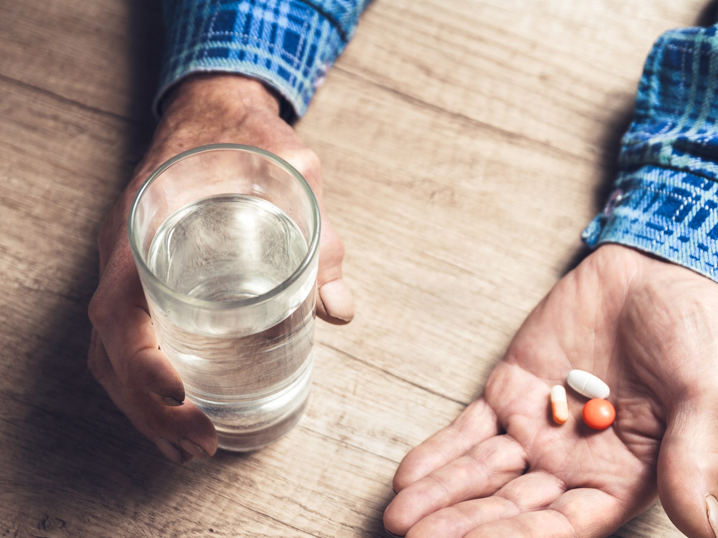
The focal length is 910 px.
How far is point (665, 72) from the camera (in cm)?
49.8
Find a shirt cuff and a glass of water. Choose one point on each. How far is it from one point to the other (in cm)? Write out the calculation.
Shirt cuff: pixel (699, 232), depth ~ 44.3 cm
Glass of water: pixel (233, 285), depth ~ 37.7 cm
Difference across the image ~ 21.8 cm
Depth difference = 44.3 - 37.7 = 6.6 cm
Total distance = sqrt(difference across the image**2 + depth difference**2) = sqrt(21.8**2 + 6.6**2) = 22.8 cm
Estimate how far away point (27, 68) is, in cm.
51.9
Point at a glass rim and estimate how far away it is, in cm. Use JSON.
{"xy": [248, 300], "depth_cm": 31.1}
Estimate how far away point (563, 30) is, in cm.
55.2
